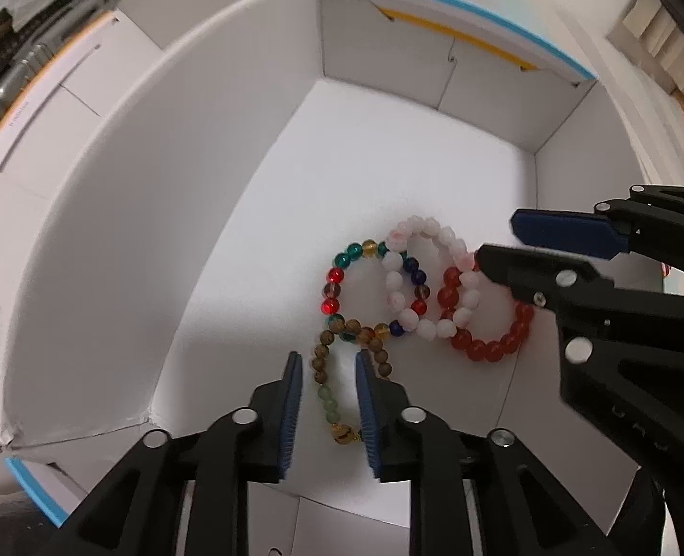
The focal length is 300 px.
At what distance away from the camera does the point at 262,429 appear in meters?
0.073

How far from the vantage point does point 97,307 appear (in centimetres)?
9.7

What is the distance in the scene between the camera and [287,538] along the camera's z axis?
98 millimetres

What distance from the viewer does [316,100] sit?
22.7 centimetres

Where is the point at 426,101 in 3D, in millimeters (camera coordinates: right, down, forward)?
(78, -162, 228)

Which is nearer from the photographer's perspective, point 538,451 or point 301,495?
point 538,451

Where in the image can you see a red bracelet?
(493, 346)

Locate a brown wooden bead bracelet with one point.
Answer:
(323,360)

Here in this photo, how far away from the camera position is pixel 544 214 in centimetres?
10.5

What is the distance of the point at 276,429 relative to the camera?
0.073 metres

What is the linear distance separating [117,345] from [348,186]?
177 millimetres

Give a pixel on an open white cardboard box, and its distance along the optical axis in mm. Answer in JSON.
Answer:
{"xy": [105, 245], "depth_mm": 93}

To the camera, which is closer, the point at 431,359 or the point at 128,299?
the point at 128,299

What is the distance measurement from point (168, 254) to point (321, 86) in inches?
8.02

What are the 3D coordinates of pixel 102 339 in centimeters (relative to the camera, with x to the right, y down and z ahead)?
(-11.2, 2.7, 10.3)

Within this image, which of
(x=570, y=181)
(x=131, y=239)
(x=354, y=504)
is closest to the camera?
(x=131, y=239)

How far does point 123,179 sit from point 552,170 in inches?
11.49

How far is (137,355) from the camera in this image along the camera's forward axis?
13.3 cm

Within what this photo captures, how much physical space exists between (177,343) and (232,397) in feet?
0.164

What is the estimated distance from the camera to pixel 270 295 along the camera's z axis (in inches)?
7.03

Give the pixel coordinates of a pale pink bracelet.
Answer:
(420,285)

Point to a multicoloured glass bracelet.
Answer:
(337, 283)
